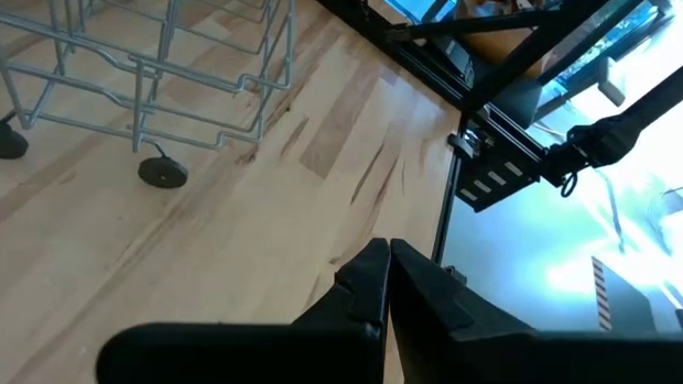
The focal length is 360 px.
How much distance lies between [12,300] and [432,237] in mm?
459

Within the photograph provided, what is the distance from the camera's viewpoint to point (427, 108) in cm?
68.5

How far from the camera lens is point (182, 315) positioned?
31.7 centimetres

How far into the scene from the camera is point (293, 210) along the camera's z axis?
0.429m

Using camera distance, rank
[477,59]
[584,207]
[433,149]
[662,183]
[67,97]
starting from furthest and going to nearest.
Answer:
1. [662,183]
2. [584,207]
3. [477,59]
4. [433,149]
5. [67,97]

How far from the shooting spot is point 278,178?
17.34 inches

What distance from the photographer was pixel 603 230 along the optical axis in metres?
2.145

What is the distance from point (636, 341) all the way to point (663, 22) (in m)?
3.647

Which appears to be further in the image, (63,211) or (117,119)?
(117,119)

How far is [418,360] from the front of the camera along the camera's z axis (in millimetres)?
74

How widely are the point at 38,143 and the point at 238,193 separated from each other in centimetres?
18.6

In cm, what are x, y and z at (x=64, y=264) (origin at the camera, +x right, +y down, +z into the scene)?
(-22.9, 6.0, 29.3)

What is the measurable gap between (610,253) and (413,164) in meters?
2.120

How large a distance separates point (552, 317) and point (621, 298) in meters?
0.682

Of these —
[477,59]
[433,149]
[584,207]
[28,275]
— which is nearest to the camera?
[28,275]

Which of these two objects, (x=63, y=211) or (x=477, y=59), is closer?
(x=63, y=211)

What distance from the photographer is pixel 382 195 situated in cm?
51.5

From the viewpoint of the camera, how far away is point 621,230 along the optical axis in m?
2.271

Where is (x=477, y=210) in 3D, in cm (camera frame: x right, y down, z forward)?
(33.4, 4.6, 87.1)

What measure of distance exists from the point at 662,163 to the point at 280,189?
360.3 cm

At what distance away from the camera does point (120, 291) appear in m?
0.303

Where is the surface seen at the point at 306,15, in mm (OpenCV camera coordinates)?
(-62, -315, 636)

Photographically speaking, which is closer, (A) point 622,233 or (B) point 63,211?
(B) point 63,211
